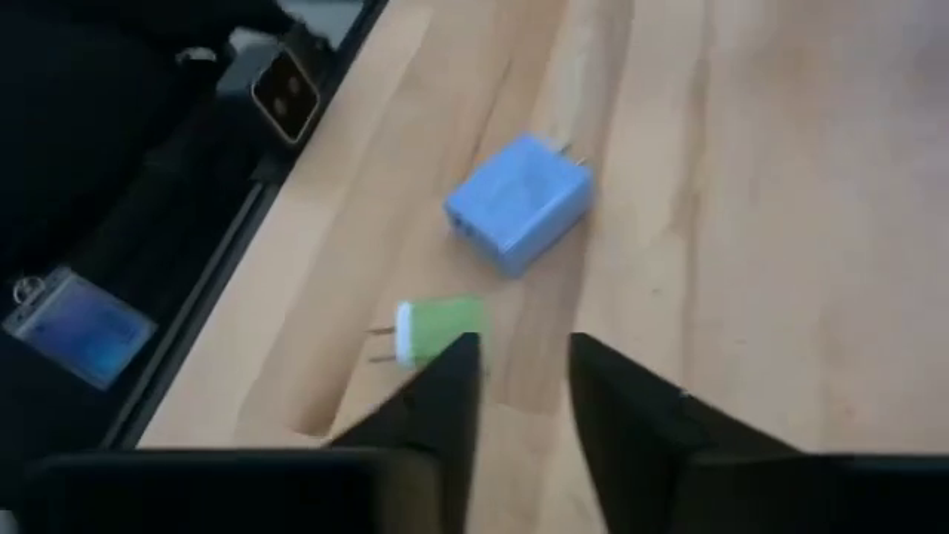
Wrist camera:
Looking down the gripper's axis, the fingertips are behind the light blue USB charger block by 0.113 m.
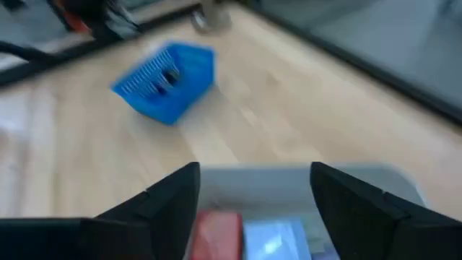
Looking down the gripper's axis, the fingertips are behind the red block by 0.062 m.
